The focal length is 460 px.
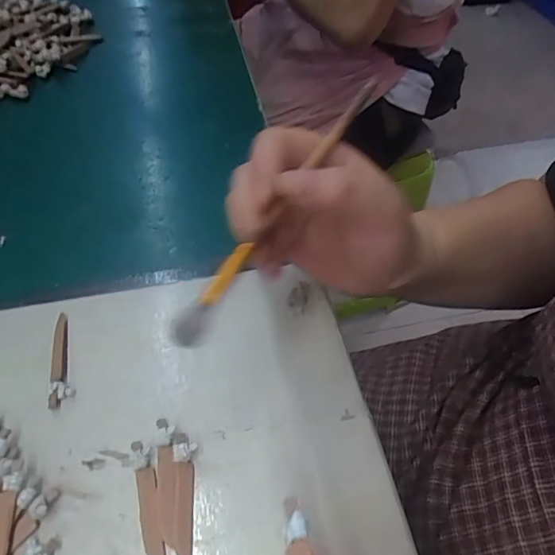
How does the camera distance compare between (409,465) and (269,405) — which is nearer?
(269,405)

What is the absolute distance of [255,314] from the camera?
0.886 feet

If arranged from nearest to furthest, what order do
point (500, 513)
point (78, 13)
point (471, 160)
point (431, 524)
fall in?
1. point (500, 513)
2. point (431, 524)
3. point (78, 13)
4. point (471, 160)

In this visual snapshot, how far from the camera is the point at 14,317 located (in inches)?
11.19

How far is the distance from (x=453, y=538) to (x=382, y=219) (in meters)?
0.227

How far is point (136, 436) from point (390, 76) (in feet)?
1.993

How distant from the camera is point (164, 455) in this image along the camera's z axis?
0.233 m

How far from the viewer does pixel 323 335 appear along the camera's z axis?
277 millimetres

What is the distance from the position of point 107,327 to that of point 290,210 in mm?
147

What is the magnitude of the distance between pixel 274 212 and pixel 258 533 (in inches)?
5.94

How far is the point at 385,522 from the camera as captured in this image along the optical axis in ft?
0.715

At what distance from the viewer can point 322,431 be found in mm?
243

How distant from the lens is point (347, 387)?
0.257 metres

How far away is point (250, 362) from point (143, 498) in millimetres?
87

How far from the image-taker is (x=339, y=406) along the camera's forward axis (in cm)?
25.1

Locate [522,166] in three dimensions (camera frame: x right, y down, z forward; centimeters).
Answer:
(82.0, -37.1, 152.2)

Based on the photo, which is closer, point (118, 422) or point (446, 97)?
point (118, 422)

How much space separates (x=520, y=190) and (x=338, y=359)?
211mm

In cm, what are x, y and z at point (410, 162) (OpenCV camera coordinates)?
(24.3, -20.9, 82.9)

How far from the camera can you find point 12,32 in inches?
17.86

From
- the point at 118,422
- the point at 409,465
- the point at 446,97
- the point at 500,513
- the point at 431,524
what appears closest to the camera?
the point at 118,422

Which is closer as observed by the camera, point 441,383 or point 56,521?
point 56,521

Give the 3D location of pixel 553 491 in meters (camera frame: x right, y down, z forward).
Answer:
(0.164, 0.127, 0.270)
